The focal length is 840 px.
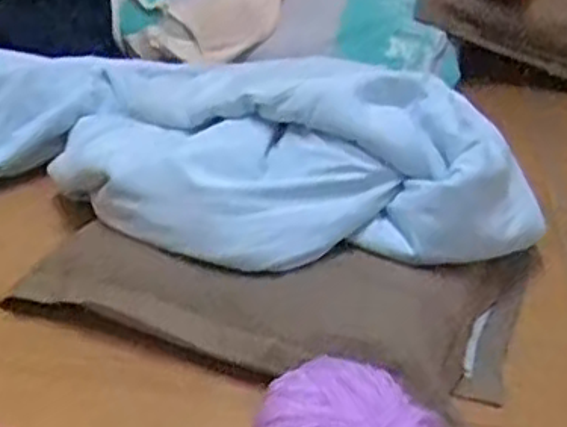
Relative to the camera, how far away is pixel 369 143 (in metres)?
0.88

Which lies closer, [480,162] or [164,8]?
[480,162]

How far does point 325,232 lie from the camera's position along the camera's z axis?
867mm

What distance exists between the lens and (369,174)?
0.88m

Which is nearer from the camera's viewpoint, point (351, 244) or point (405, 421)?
point (405, 421)

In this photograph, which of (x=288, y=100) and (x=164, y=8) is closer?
(x=288, y=100)

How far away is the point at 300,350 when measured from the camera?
82.6 centimetres

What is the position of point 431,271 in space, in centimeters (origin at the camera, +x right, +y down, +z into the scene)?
(15.1, 5.9, 84.5)

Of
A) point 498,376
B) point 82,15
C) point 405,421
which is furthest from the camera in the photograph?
point 82,15

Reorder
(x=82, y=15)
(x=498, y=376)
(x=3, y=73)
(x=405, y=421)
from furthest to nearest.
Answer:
(x=82, y=15) > (x=3, y=73) > (x=498, y=376) > (x=405, y=421)

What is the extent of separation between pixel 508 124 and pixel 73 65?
0.81m

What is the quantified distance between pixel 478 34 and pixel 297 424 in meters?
1.03

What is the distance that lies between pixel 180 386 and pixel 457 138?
0.39 metres

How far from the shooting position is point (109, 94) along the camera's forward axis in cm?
113.3

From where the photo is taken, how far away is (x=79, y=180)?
0.88 m

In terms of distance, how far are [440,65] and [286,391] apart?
861 mm

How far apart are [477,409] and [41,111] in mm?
684

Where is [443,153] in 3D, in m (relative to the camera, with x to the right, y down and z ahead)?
(0.171, -0.064, 0.887)

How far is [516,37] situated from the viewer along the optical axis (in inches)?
56.41

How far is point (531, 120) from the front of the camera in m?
1.52

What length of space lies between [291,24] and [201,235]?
756 millimetres

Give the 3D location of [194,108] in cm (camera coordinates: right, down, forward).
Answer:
(-9.7, -11.6, 93.3)

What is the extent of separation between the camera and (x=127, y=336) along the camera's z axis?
2.821ft
